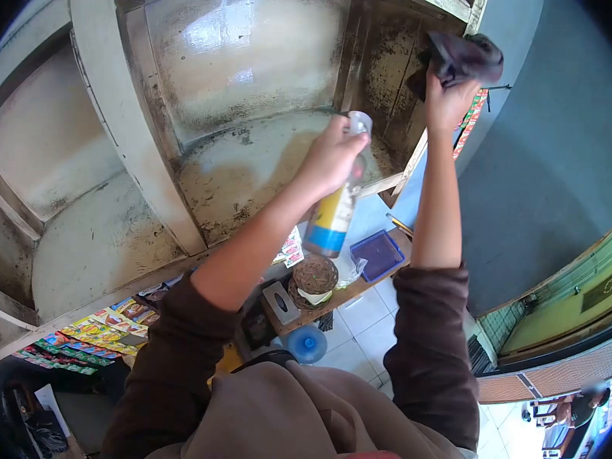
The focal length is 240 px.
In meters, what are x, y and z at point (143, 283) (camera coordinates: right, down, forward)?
(-0.235, 0.077, 0.275)

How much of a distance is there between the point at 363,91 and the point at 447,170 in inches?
11.20

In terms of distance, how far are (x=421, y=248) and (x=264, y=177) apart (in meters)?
0.26

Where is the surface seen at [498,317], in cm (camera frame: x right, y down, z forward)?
(237.3, 105.9, 201.1)

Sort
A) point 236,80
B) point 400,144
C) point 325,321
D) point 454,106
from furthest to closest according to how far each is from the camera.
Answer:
point 325,321 > point 400,144 > point 236,80 > point 454,106

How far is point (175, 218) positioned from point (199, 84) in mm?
265

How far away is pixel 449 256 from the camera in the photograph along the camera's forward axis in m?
0.27

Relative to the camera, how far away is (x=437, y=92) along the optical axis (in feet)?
0.80

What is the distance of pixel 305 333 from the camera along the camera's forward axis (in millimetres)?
1466

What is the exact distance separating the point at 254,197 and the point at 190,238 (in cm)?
12.1

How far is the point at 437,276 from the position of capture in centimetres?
25.7

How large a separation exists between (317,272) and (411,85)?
1131mm

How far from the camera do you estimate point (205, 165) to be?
14.67 inches

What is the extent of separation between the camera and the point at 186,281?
0.811ft

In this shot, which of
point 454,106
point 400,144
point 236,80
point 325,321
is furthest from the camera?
point 325,321

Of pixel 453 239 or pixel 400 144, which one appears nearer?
pixel 453 239

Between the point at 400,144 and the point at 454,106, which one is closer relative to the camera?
the point at 454,106

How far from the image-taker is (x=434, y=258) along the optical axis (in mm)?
275

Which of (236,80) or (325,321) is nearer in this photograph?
(236,80)

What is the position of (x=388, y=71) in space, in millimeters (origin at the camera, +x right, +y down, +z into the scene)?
(157, -300, 351)

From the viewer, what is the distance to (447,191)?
27.3 centimetres

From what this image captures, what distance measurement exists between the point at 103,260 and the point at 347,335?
1.88 m

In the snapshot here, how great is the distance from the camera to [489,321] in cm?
194.0
